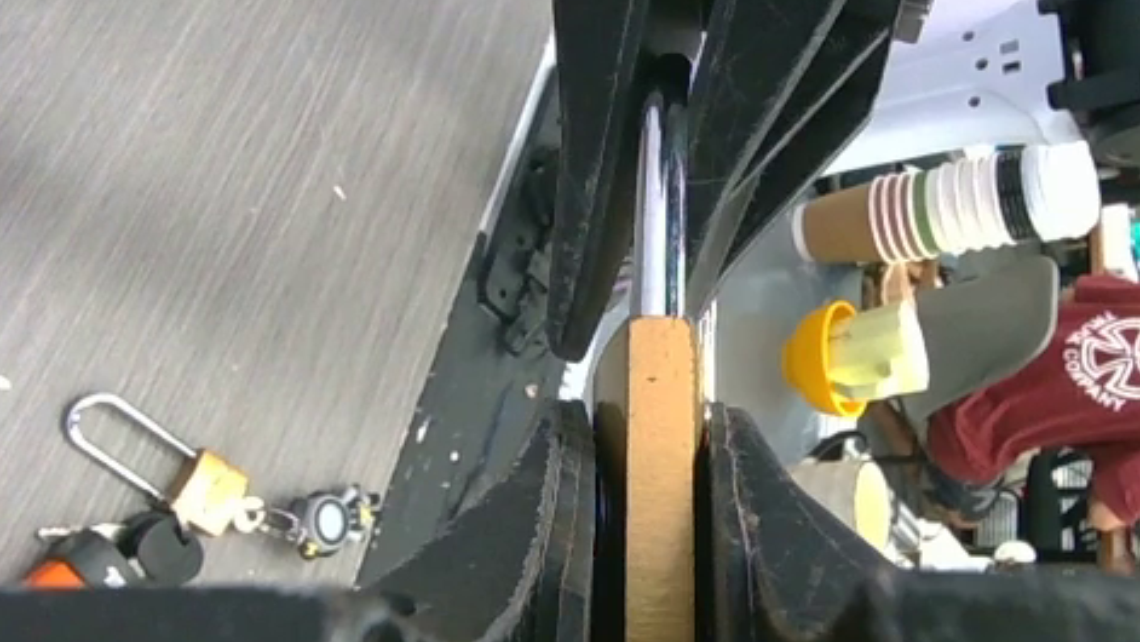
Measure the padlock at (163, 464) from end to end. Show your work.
True size ≈ 8.0 cm
Edges: (75, 402), (236, 515)
Size in pixels = sqrt((236 - 75)^2 + (515 - 402)^2) = 197 px
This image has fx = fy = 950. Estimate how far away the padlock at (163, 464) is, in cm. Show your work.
Depth = focal length * true size / size in pixels = 950 * 8.0 / 197 = 38.6 cm
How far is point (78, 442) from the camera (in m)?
0.373
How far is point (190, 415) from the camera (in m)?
0.416
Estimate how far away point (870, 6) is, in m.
0.168
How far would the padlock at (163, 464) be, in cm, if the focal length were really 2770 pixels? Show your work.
Depth = focal length * true size / size in pixels = 2770 * 8.0 / 197 = 112.5 cm
